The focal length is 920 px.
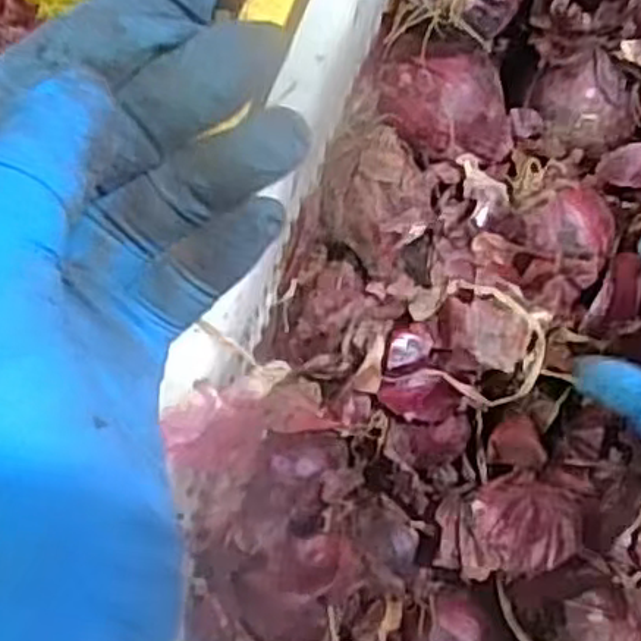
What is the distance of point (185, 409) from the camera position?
39.9cm

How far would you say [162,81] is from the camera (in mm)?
209

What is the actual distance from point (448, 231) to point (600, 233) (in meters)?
0.088

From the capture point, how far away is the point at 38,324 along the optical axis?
157mm

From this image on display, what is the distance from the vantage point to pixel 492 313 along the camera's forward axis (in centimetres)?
52.9

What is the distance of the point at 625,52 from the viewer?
0.562 metres

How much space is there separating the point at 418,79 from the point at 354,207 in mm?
82

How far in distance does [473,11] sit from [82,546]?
1.380ft

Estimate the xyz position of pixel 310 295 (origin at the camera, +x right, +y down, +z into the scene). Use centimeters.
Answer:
(-0.6, -1.4, 56.0)

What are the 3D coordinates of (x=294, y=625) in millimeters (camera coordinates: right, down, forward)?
(-16, 187, 544)

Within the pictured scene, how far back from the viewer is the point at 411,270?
55.7 centimetres

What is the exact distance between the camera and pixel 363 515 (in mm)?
571

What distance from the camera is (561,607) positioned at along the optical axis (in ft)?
1.837

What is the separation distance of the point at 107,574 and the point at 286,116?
4.26 inches

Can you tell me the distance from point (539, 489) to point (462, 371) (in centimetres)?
8.3

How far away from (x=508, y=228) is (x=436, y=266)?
0.153ft

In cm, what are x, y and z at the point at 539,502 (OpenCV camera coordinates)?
(12.9, 10.8, 53.4)

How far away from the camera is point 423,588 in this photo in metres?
0.563
